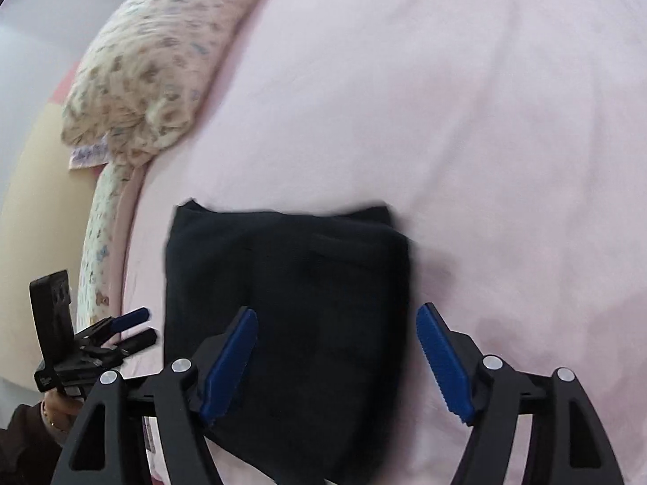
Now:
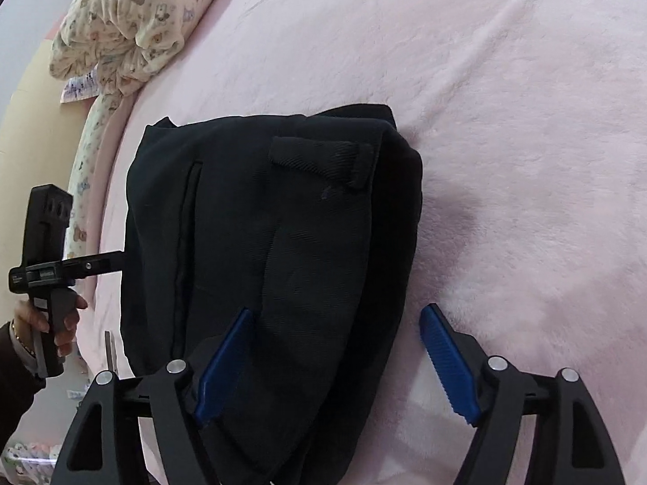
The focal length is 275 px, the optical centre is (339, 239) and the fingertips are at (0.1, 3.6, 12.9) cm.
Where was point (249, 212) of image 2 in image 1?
[296, 288]
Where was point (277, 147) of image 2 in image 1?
[316, 242]
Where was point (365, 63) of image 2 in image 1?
[363, 156]
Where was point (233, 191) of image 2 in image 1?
[282, 272]
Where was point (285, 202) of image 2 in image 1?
[324, 279]
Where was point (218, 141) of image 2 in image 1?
[263, 233]
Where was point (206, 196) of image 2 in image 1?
[258, 275]
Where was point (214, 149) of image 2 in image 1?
[260, 240]
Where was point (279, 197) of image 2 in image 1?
[319, 275]
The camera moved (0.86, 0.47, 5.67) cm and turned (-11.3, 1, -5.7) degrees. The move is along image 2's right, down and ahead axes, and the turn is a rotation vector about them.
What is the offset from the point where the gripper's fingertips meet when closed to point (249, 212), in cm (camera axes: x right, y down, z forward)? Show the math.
Match in image 1: (296, 288)
Lens distortion: small
Without the rotation = (296, 288) rotated by (11.3, -1, 5.7) degrees = (290, 229)
Shift in x = 290 − 249 = 41 px
Pixels from centre = 290 − 339 = -49 px
Depth = (focal length × move right − pixels from centre × move ahead) ÷ shift = (275 × 0.86 − (-49) × 5.67) ÷ 41 = (236.5 − (-277.83)) ÷ 41 = 514.33 ÷ 41 = 12.5 cm
Right of the camera ≈ -4.3 cm
Down from the camera ≈ -1.3 cm
From the fingertips = (right, down, depth) − fingertips = (-4.3, -1.3, 12.5) − (0.1, 3.6, 12.9) = (-4.4, -4.9, -0.4) cm
If I closed now, would that point be between the fingertips? no
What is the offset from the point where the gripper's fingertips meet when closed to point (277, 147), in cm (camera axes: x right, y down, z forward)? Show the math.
Match in image 1: (316, 242)
Lens distortion: too large to triangulate
Estimated depth ≈ 11.4 cm
Right of the camera ≈ -2.7 cm
Down from the camera ≈ -4.1 cm
From the fingertips = (right, down, depth) − fingertips = (-2.7, -4.1, 11.4) − (0.1, 3.6, 12.9) = (-2.8, -7.7, -1.5) cm
If I closed now, would that point be between the fingertips? no
